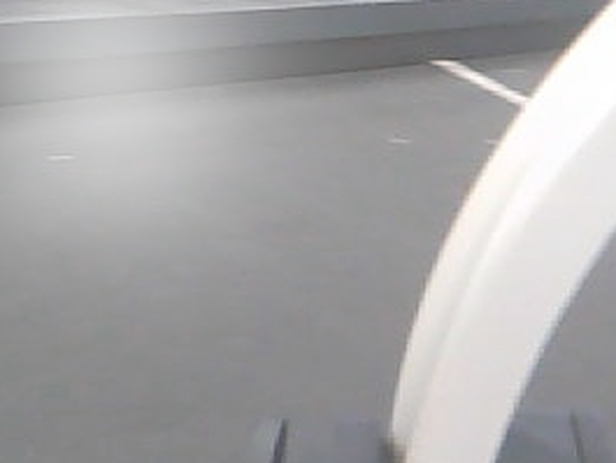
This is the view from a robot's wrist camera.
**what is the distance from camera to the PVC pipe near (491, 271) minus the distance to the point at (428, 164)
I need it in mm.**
-929

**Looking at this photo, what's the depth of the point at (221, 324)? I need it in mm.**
762

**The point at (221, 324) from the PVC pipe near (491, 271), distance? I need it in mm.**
667

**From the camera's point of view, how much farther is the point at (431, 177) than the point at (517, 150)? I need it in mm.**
903

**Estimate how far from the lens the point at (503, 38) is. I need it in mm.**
1322

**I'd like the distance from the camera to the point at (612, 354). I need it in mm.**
782

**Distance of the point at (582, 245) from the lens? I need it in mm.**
99

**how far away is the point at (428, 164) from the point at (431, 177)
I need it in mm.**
29

